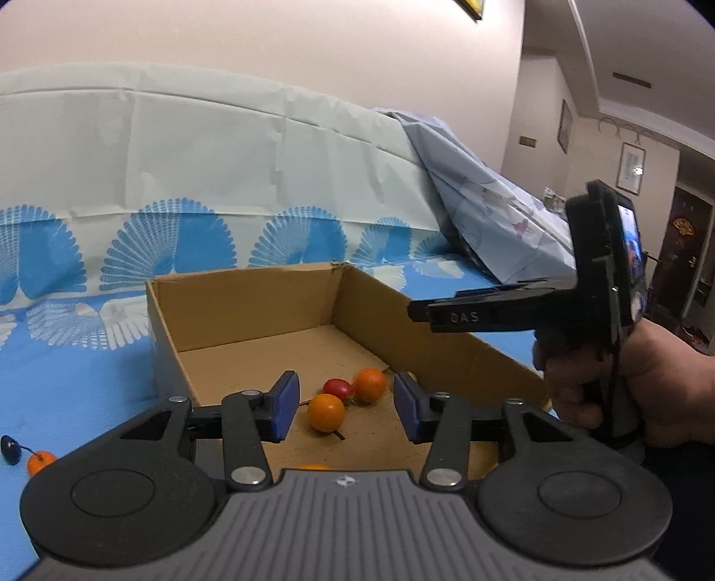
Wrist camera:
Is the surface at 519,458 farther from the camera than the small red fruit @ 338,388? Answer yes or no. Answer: no
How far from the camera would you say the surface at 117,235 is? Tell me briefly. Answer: Estimated at 0.439 metres.
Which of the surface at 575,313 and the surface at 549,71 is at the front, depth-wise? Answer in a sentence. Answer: The closer one is the surface at 575,313.
